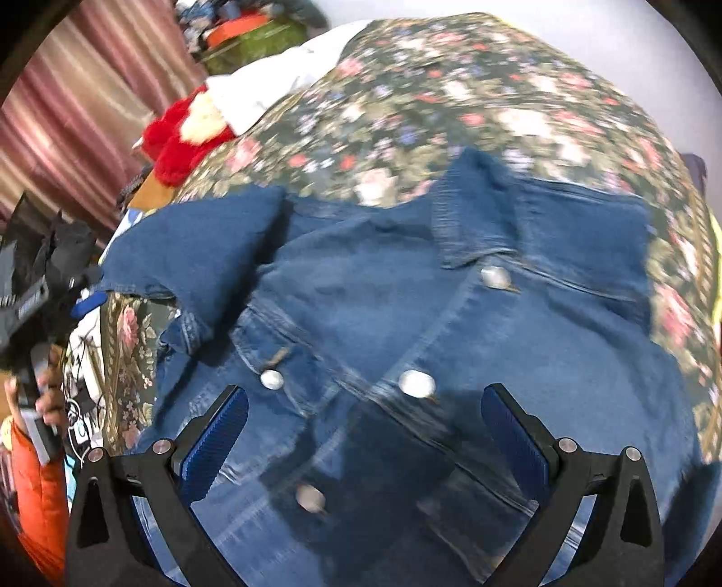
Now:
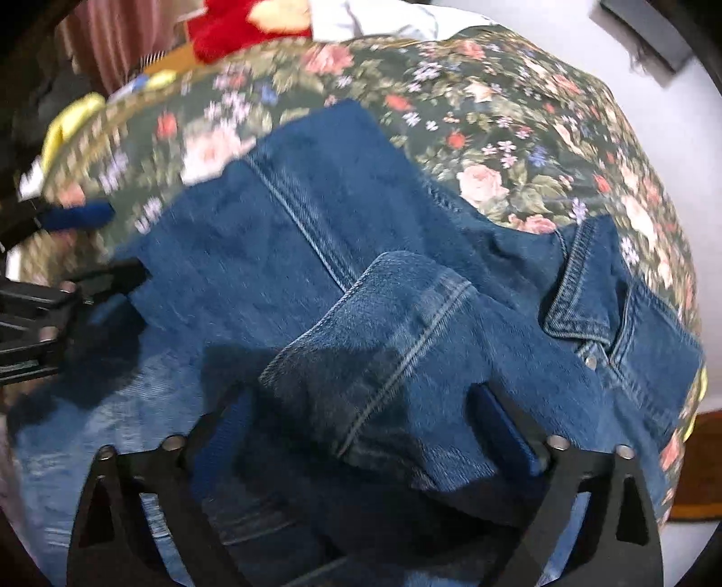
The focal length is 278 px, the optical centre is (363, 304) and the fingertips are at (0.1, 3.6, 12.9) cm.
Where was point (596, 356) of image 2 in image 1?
[503, 267]
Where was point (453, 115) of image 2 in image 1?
[340, 144]
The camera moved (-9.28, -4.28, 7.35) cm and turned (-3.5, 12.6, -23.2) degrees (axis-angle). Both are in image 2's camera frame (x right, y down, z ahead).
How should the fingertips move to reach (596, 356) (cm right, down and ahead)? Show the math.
Match in image 1: (503, 267)
Lens distortion: too large to triangulate
Depth by eye ≈ 13.8 cm
Right of the camera ≈ 16.0 cm
Down from the camera ≈ 3.6 cm
Offset = (right, down, depth) - fingertips = (16.0, 3.6, 13.8) - (0.1, 3.6, 12.9) = (15.9, 0.0, 0.9) cm
Between the fingers? no
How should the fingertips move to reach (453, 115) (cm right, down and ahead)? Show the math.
Match in image 1: (340, 144)
Lens distortion: too large to triangulate
Depth by eye ≈ 20.9 cm
Right of the camera ≈ 8.5 cm
Down from the camera ≈ -17.9 cm
Offset = (right, down, depth) - fingertips = (8.5, -17.9, 20.9) - (0.1, 3.6, 12.9) = (8.4, -21.5, 8.0) cm
Between the fingers? no
